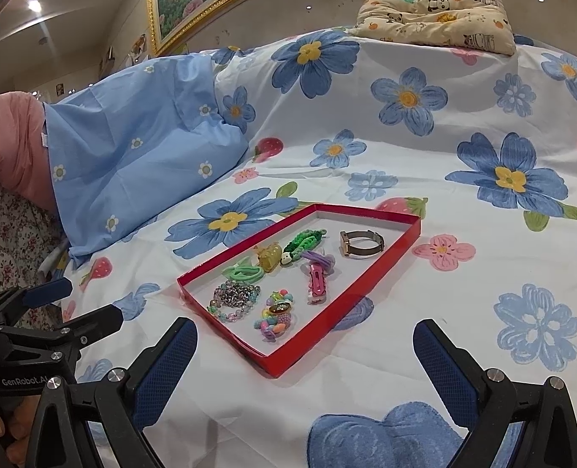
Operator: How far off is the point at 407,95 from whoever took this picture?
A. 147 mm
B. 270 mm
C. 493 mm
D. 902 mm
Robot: C. 493 mm
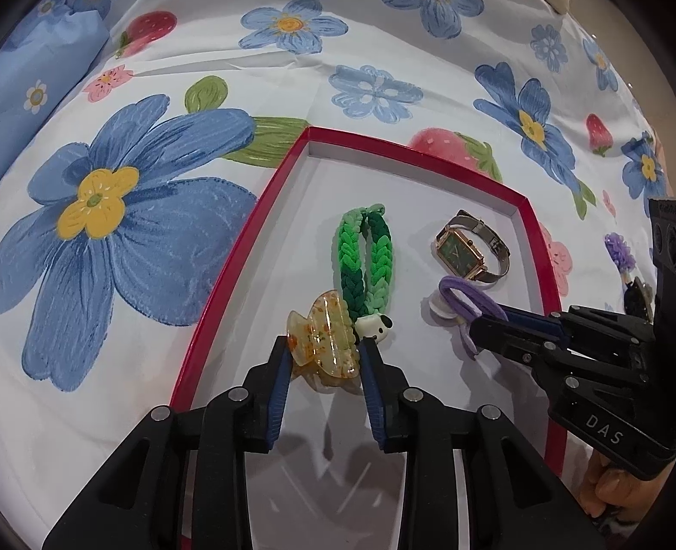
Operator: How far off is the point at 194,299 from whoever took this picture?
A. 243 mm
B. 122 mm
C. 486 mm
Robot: B. 122 mm
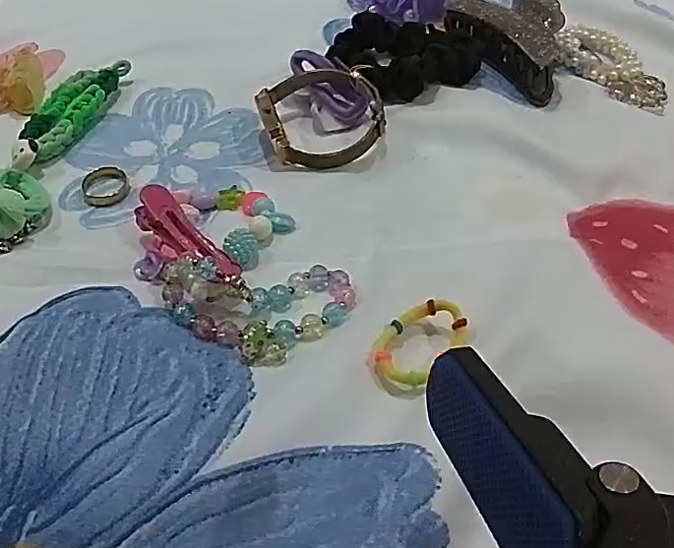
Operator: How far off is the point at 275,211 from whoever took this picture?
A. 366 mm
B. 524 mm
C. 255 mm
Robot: C. 255 mm
